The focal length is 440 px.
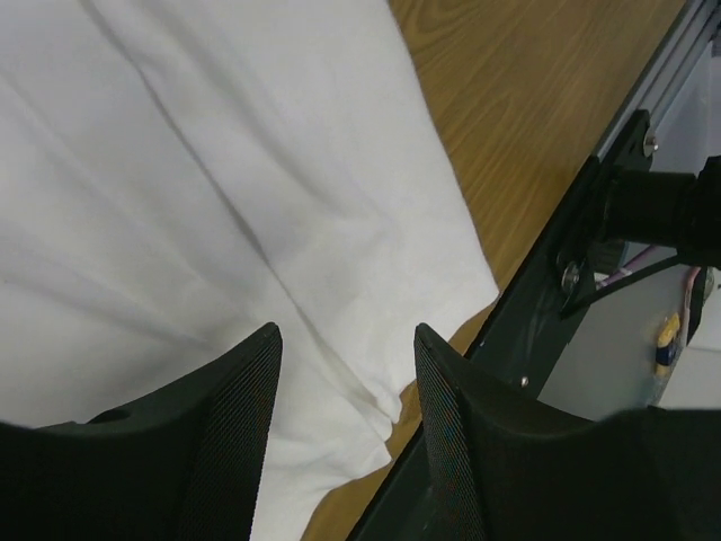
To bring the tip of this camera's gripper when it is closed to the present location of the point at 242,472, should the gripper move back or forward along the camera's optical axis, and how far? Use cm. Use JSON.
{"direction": "back", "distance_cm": 4.8}

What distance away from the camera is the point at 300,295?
195 millimetres

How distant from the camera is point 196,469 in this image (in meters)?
0.074

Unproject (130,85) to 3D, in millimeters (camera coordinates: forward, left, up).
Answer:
(135, 72, 59)

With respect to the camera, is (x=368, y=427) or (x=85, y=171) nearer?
(x=85, y=171)

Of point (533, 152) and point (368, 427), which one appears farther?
point (533, 152)

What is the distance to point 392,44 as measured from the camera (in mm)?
201

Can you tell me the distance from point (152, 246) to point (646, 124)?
0.461 metres

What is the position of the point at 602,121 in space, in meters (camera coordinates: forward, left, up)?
(0.375, -0.205, 0.133)

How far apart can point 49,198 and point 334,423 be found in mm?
141

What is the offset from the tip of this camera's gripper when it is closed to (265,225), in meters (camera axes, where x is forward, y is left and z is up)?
(0.028, 0.033, 0.039)

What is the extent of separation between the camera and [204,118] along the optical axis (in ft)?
0.498

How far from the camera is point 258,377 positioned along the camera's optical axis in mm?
114

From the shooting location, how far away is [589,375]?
0.484 m

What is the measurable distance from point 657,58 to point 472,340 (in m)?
0.354

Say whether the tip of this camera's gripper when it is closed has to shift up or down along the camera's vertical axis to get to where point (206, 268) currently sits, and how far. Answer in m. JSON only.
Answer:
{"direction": "up", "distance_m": 0.021}

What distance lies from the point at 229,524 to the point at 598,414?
22.19 inches

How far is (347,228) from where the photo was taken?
0.668 feet

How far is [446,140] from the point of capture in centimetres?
24.5

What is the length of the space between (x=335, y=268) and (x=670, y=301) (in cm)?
65.9

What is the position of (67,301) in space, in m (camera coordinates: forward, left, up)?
(0.135, 0.092, -0.008)

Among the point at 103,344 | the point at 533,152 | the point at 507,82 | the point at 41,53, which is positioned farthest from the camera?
the point at 533,152

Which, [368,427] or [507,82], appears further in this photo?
[507,82]

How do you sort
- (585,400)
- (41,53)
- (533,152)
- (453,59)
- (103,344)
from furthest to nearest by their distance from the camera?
1. (585,400)
2. (533,152)
3. (453,59)
4. (103,344)
5. (41,53)

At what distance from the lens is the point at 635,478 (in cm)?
3.2

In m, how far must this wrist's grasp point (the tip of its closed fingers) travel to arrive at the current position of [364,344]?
0.074
